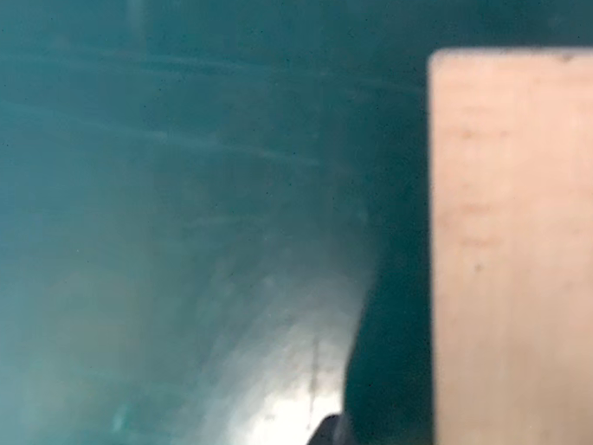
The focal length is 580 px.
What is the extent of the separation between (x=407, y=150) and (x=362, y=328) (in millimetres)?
29

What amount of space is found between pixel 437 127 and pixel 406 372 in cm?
4.3

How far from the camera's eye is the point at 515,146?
0.067m

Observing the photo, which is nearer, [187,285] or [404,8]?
[404,8]

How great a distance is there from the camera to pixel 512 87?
0.214ft

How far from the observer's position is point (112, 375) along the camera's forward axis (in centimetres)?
11.6

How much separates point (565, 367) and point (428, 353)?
26mm

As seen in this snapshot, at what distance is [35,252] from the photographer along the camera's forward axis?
113mm

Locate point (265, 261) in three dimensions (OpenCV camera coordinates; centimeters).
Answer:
(-0.4, 0.5, 10.0)

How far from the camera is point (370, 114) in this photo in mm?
87

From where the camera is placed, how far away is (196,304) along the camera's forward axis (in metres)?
0.106

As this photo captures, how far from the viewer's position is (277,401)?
4.22 inches

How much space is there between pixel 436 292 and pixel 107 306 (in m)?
0.059

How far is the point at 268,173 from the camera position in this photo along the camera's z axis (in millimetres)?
95

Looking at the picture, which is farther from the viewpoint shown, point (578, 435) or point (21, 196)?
point (21, 196)

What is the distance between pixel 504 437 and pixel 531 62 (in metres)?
0.047

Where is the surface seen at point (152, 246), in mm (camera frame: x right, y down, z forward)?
(-21, 2, 106)

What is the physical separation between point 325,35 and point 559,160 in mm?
39

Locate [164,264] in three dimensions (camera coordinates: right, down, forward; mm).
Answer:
(-20, 5, 106)

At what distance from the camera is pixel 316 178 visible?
0.093 metres

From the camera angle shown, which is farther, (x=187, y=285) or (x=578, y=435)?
(x=187, y=285)
